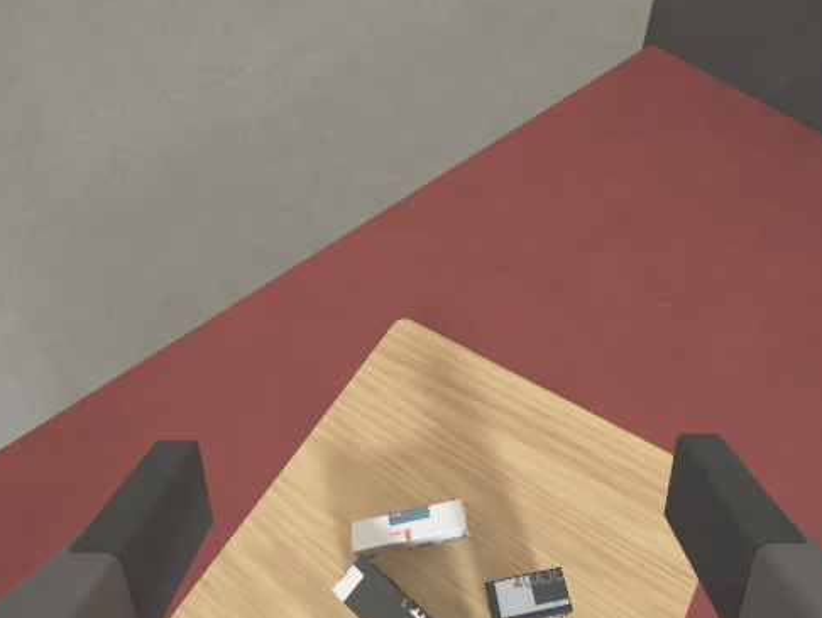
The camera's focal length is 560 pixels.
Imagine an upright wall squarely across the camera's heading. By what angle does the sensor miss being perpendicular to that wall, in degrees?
33 deg
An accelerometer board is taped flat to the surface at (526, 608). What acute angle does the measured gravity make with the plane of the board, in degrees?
90 deg
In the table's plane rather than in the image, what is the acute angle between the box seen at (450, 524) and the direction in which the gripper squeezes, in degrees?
10 deg
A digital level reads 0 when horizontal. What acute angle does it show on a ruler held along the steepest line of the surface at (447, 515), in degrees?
0 deg
